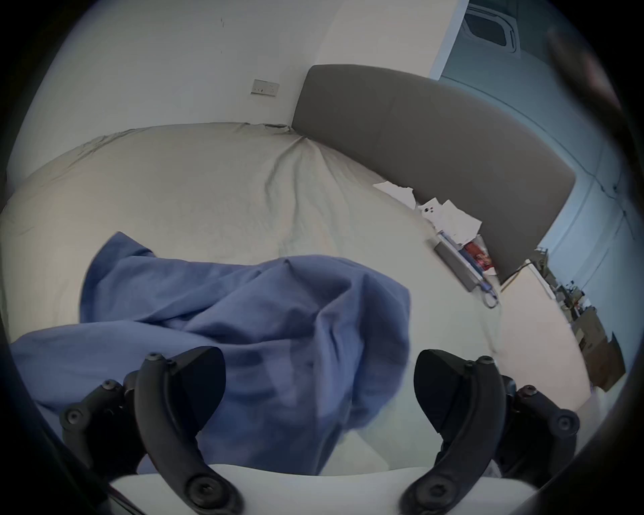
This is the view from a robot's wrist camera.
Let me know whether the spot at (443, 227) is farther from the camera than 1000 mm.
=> No.
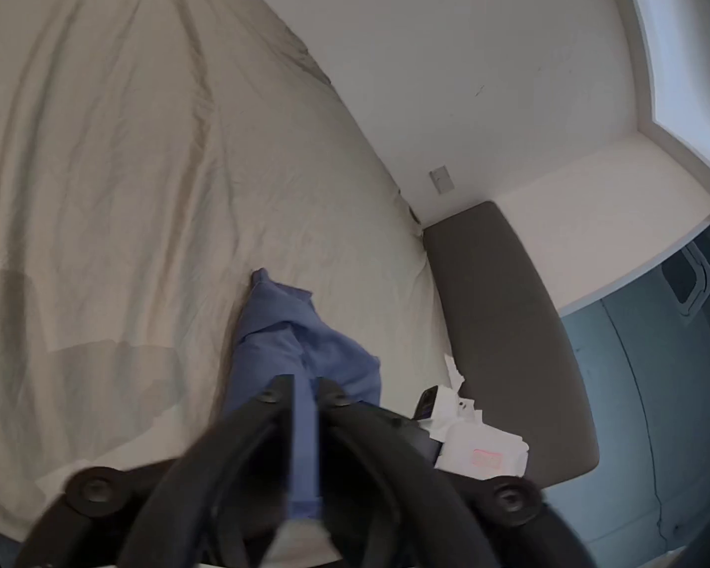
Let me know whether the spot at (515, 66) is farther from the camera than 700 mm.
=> Yes.
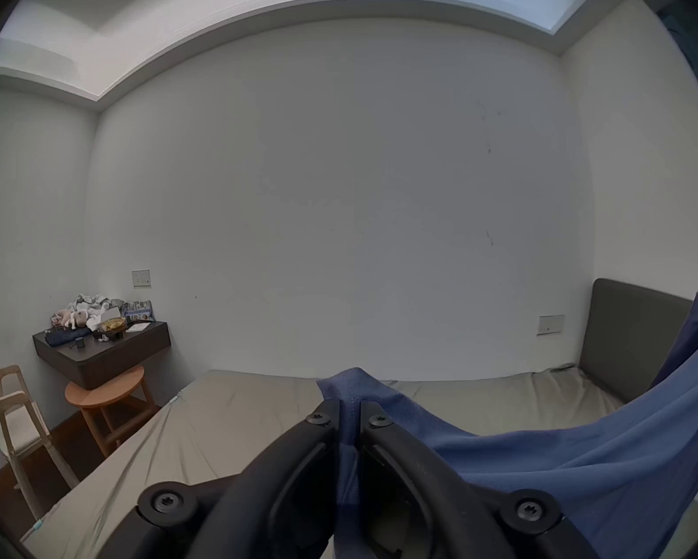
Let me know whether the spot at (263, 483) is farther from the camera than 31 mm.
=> Yes.
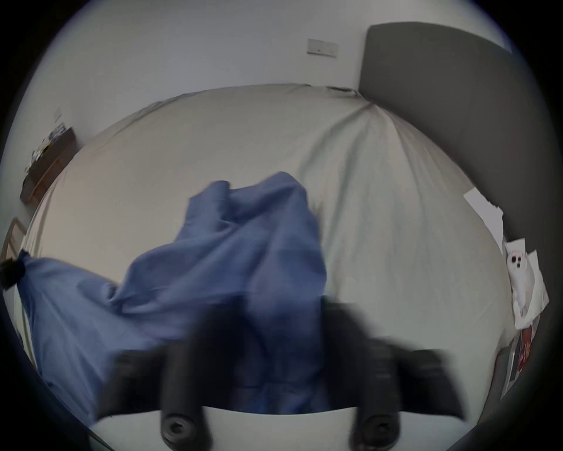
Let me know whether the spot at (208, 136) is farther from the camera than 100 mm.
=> Yes.
